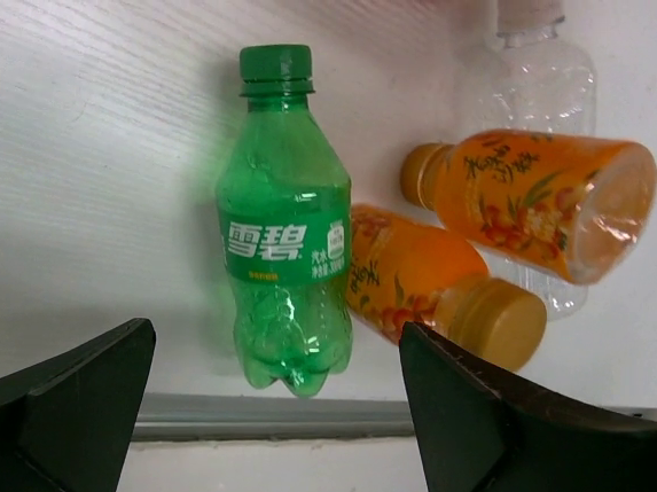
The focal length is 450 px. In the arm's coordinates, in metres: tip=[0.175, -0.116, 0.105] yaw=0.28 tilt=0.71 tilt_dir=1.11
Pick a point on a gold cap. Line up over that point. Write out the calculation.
Gold cap: at (499, 323)
Going straight down, the gripper lands at: (186, 251)
Gap right in the image ≈ 0.087 m
Gap up in the image ≈ -0.010 m
Image right, in the arm's axes = (cos(yaw), sin(yaw)) = (cos(0.28), sin(0.28)) = (0.961, 0.276)
Image up, in the arm's axes = (-sin(yaw), cos(yaw)) = (-0.276, 0.961)
Move = gap right * image right + gap up * image up = 0.087 * (0.961, 0.276) + (-0.010) * (-0.276, 0.961) = (0.086, 0.014) m
Goal = tip + move = (0.175, -0.116) + (0.086, 0.014) = (0.261, -0.102) m
Length of the move = sqrt(0.086^2 + 0.014^2) = 0.087 m
Lined up before the move (within 0.02 m)? 0.087 >= 0.02, so no
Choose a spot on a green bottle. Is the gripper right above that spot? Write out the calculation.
Green bottle: at (282, 195)
Going straight down, the gripper lands at: (186, 251)
Gap right in the image ≈ 0.026 m
Gap up in the image ≈ 0.035 m
Image right, in the arm's axes = (cos(yaw), sin(yaw)) = (cos(0.28), sin(0.28)) = (0.961, 0.276)
Image up, in the arm's axes = (-sin(yaw), cos(yaw)) = (-0.276, 0.961)
Move = gap right * image right + gap up * image up = 0.026 * (0.961, 0.276) + 0.035 * (-0.276, 0.961) = (0.015, 0.041) m
Goal = tip + move = (0.175, -0.116) + (0.015, 0.041) = (0.190, -0.075) m
Length of the move = sqrt(0.015^2 + 0.041^2) = 0.044 m
Lined up (within 0.02 m)? 0.044 >= 0.02, so no
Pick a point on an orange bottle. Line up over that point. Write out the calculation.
Orange bottle: at (563, 203)
Going straight down, the gripper lands at: (186, 251)
Gap right in the image ≈ 0.121 m
Gap up in the image ≈ 0.033 m
Image right, in the arm's axes = (cos(yaw), sin(yaw)) = (cos(0.28), sin(0.28)) = (0.961, 0.276)
Image up, in the arm's axes = (-sin(yaw), cos(yaw)) = (-0.276, 0.961)
Move = gap right * image right + gap up * image up = 0.121 * (0.961, 0.276) + 0.033 * (-0.276, 0.961) = (0.107, 0.065) m
Goal = tip + move = (0.175, -0.116) + (0.107, 0.065) = (0.282, -0.051) m
Length of the move = sqrt(0.107^2 + 0.065^2) = 0.125 m
Lined up before the move (within 0.02 m)? 0.125 >= 0.02, so no
